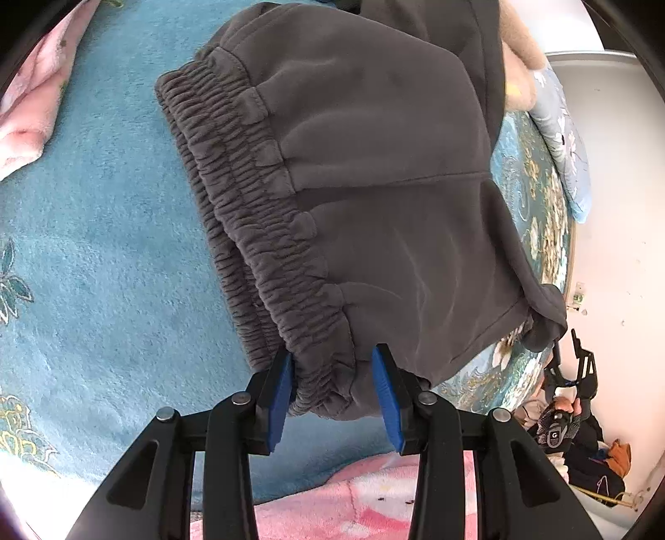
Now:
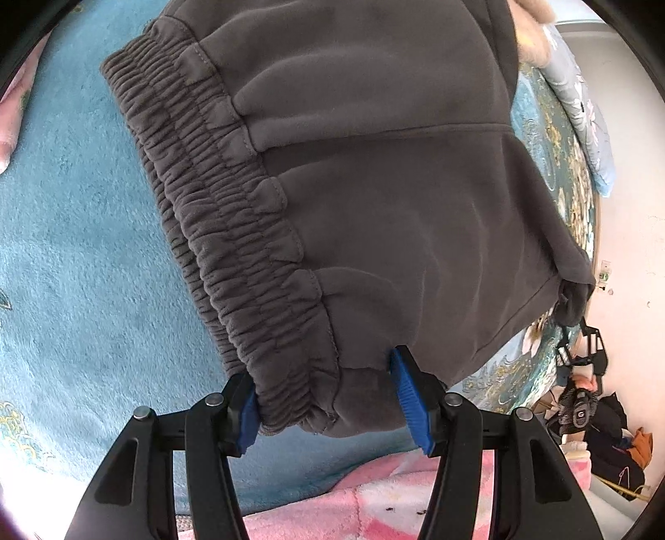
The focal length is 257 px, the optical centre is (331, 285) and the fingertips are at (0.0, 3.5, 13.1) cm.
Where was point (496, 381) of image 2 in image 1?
[468, 390]
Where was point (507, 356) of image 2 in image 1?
[478, 367]
